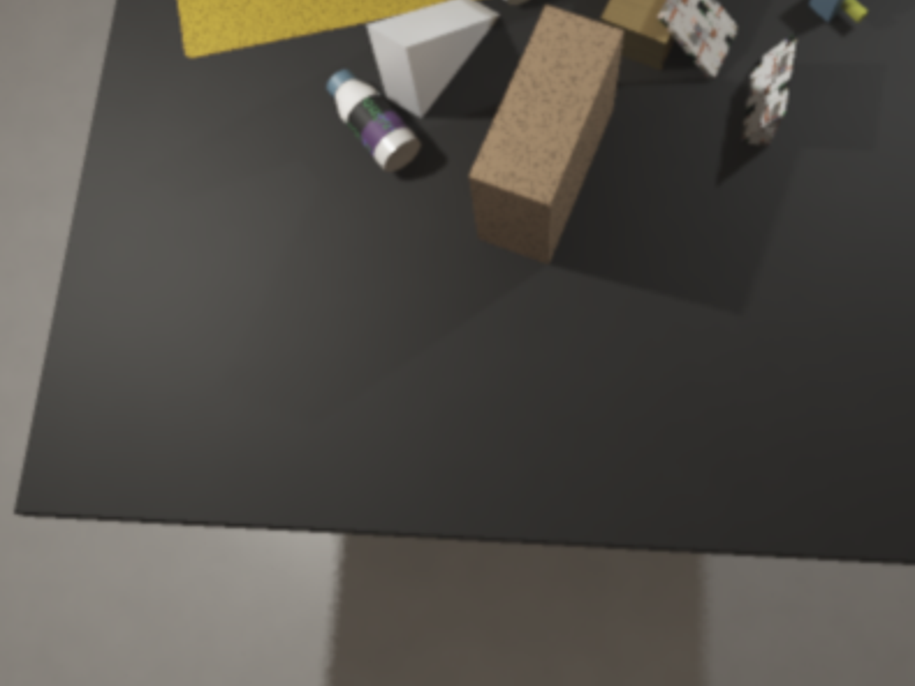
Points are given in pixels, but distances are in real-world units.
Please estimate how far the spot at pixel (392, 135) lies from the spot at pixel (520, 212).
172 mm
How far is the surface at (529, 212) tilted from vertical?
0 degrees
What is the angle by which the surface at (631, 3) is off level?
0 degrees
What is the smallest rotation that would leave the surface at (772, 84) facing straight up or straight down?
68 degrees
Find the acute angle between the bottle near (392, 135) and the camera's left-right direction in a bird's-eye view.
53 degrees
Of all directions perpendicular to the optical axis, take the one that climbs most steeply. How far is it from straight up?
73 degrees
